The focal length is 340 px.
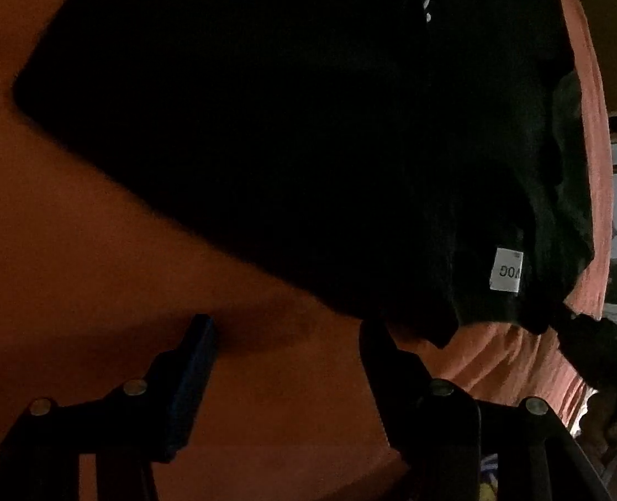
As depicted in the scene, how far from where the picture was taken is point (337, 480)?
0.473ft

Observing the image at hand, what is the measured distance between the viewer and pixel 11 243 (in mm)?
71

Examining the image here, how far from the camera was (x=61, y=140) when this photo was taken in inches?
3.01

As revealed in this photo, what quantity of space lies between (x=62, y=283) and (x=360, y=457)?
0.505ft

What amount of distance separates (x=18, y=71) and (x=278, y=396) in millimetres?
146

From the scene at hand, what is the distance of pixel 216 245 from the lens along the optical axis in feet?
0.346

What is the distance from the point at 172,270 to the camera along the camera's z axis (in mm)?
99

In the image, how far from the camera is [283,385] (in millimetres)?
122

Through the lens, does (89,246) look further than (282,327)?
No

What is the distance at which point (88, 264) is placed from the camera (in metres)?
0.085

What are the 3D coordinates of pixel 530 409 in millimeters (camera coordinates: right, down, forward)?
(58, 42, 68)

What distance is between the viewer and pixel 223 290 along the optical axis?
108 millimetres

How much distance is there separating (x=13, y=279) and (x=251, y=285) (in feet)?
0.257

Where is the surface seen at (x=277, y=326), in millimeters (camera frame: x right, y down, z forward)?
(-11, 27, 119)

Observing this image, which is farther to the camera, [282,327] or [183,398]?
[282,327]

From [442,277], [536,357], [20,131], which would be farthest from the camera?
[536,357]

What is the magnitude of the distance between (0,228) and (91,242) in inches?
1.21

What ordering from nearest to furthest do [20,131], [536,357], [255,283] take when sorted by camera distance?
[20,131] → [255,283] → [536,357]

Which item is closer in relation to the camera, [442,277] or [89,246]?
[89,246]

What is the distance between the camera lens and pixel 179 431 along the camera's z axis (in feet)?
0.229

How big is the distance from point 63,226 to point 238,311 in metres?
0.063

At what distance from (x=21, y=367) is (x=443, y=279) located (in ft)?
0.551

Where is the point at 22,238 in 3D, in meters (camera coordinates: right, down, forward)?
(-0.082, -0.002, 0.073)
